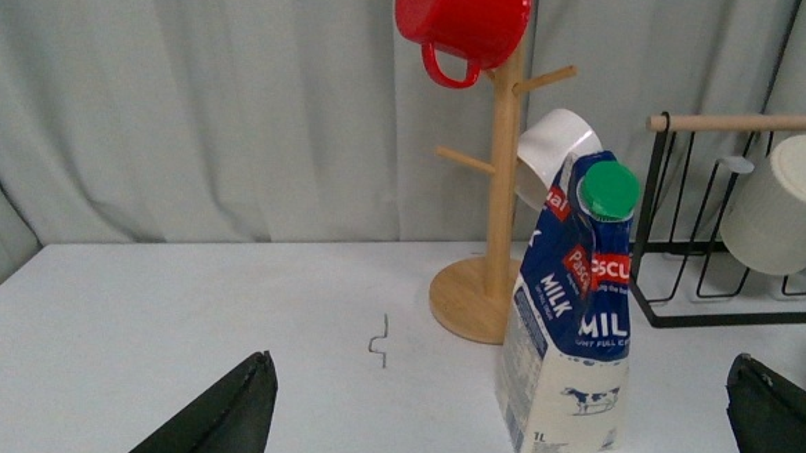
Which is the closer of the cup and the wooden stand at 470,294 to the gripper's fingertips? the cup
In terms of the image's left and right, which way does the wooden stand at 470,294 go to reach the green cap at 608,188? right
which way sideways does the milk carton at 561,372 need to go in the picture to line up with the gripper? left
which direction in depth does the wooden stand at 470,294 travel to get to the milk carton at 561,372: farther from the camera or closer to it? closer
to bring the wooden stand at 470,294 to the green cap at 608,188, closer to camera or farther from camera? closer
